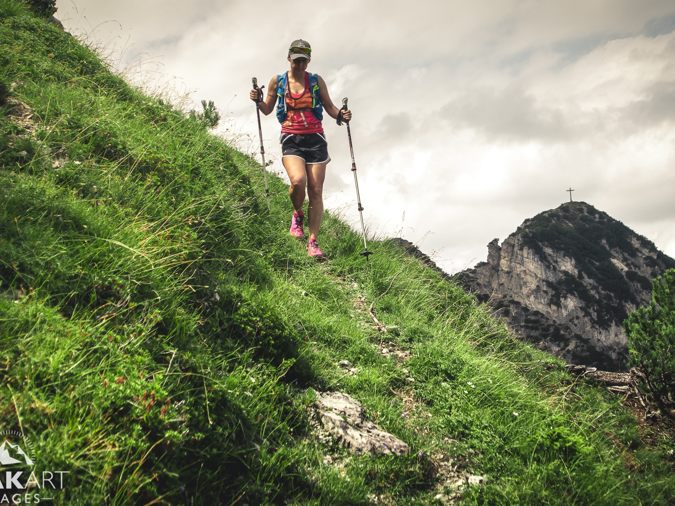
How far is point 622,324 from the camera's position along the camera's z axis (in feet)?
22.8

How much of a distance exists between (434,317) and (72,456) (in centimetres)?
581

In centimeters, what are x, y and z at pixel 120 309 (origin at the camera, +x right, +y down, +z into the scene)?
(-172, 44, 306)

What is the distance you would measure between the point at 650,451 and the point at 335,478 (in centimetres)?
526

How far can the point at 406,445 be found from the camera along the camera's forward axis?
360cm

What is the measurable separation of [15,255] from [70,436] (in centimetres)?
162

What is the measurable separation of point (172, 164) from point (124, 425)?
13.5 feet

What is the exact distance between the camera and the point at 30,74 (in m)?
5.90

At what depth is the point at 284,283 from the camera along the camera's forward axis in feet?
17.9

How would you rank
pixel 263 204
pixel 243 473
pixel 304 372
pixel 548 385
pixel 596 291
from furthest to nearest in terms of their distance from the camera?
1. pixel 596 291
2. pixel 263 204
3. pixel 548 385
4. pixel 304 372
5. pixel 243 473

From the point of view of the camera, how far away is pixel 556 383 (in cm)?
634

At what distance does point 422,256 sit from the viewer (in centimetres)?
939

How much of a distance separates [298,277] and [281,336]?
6.98 ft

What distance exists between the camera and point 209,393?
2903mm

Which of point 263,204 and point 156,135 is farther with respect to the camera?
point 263,204

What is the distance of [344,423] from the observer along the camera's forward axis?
354 cm

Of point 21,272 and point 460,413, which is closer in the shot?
point 21,272

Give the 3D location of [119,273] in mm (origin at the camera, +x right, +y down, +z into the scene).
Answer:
(-1885, 171, 3321)

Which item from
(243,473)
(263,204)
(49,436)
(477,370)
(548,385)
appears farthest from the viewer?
(263,204)

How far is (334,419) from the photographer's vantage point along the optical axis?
3519 millimetres

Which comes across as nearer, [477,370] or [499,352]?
[477,370]

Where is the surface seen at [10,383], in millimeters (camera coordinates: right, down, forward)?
(-1826, 729, 2176)

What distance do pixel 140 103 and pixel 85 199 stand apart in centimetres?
464
